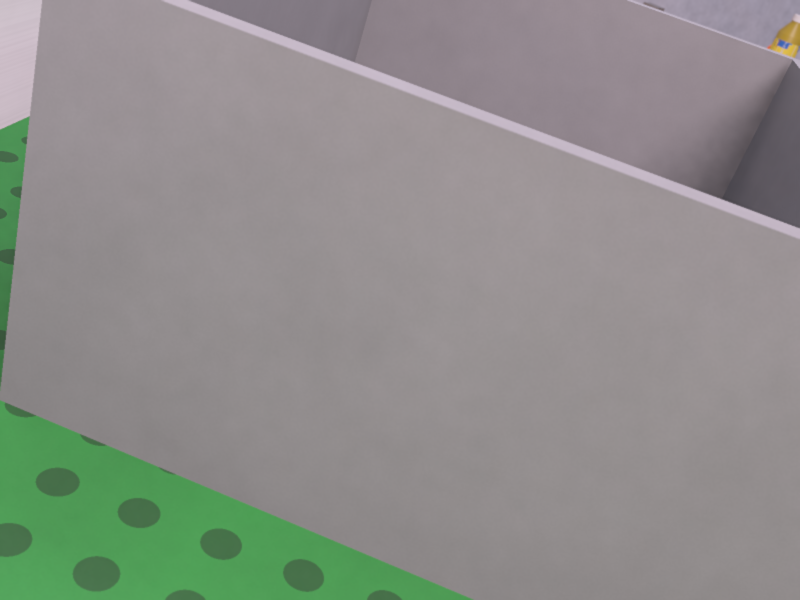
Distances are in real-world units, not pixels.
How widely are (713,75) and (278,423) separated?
427 millimetres

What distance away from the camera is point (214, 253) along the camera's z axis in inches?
12.00

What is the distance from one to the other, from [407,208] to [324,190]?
27 millimetres

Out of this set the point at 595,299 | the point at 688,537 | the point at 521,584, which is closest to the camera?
the point at 595,299

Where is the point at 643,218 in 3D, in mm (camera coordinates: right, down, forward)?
(70, -24, 265)

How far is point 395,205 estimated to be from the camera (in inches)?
11.10

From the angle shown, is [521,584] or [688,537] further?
[521,584]

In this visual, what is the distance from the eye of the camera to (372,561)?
1.117ft

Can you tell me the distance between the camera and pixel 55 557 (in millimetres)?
300

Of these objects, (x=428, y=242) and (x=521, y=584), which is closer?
(x=428, y=242)

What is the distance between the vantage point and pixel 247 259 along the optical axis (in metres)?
0.303

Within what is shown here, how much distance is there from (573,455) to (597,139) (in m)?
0.390

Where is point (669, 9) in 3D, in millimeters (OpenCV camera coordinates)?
(1192, -1285, 4047)

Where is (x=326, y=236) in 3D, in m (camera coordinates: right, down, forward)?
(-0.023, -0.020, 0.292)

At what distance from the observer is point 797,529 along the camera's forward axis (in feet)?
0.966

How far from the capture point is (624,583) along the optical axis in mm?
320

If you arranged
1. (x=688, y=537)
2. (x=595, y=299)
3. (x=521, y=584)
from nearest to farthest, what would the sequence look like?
1. (x=595, y=299)
2. (x=688, y=537)
3. (x=521, y=584)

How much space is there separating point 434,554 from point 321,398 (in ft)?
0.239

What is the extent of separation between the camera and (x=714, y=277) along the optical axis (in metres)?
0.267

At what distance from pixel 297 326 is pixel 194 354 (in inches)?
1.67

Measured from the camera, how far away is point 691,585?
313 mm

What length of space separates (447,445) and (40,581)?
13.8 centimetres
